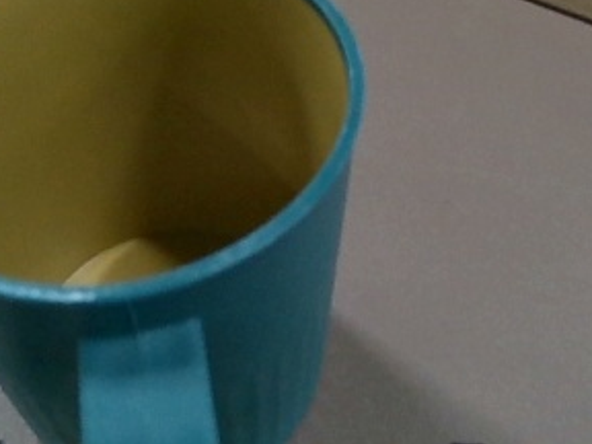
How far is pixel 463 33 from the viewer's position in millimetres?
281

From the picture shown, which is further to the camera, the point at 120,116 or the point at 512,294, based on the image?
the point at 512,294

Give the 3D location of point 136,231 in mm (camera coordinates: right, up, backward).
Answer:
(-44, -2, -218)

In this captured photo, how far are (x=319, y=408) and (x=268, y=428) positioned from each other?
0.032m

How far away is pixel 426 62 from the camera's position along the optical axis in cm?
27.1

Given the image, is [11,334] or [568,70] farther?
[568,70]

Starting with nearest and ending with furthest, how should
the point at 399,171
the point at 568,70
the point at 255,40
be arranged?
the point at 255,40
the point at 399,171
the point at 568,70

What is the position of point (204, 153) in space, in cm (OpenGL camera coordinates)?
(-2.2, 1.7, -19.4)

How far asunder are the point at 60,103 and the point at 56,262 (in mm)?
49

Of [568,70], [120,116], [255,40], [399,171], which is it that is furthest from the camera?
[568,70]

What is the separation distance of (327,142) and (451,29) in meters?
0.152

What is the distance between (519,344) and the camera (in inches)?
8.14

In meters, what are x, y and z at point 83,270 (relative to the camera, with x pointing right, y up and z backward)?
(-0.057, -0.013, -0.213)

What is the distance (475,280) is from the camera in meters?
0.218

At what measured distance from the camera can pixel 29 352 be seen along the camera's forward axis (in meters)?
0.115

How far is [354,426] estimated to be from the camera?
19.2 cm

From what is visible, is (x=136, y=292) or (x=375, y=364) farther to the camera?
(x=375, y=364)

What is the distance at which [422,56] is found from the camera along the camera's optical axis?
10.73 inches

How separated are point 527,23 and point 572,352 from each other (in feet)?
0.432

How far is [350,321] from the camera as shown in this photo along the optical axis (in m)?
0.210

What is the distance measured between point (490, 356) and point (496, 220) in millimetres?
44

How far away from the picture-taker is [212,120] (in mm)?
185
